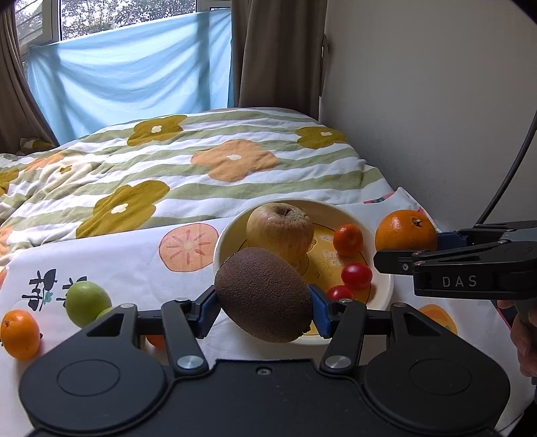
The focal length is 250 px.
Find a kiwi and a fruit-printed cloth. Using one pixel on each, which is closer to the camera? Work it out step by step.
Kiwi: pixel (261, 293), depth ≈ 12.3 cm
Fruit-printed cloth: pixel (140, 269), depth ≈ 28.1 cm
Depths: 12.3 < 28.1
Answer: kiwi
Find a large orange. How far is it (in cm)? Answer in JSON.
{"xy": [405, 229], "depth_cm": 17.5}
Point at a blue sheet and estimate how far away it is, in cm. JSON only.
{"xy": [166, 66], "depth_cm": 112.7}
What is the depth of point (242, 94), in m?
1.258
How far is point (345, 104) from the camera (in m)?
1.103
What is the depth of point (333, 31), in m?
0.965
